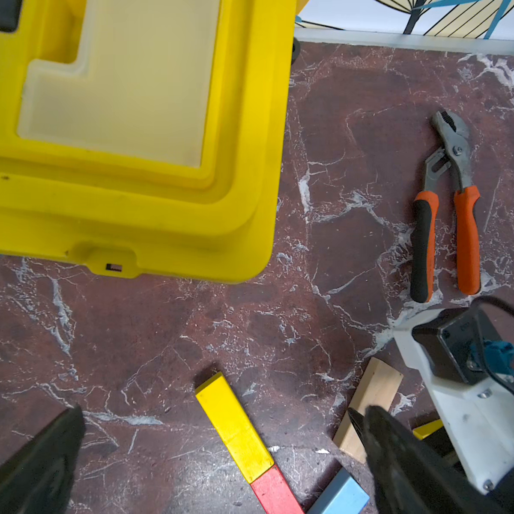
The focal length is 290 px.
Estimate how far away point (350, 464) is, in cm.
28.9
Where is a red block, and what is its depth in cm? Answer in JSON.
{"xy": [272, 491], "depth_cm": 26.4}
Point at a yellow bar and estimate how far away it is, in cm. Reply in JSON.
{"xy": [215, 395], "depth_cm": 26.5}
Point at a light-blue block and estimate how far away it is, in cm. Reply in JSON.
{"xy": [341, 493], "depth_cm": 27.0}
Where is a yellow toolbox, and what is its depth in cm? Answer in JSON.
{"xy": [81, 138], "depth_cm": 10.8}
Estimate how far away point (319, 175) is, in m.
0.31
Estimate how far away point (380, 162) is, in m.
0.32
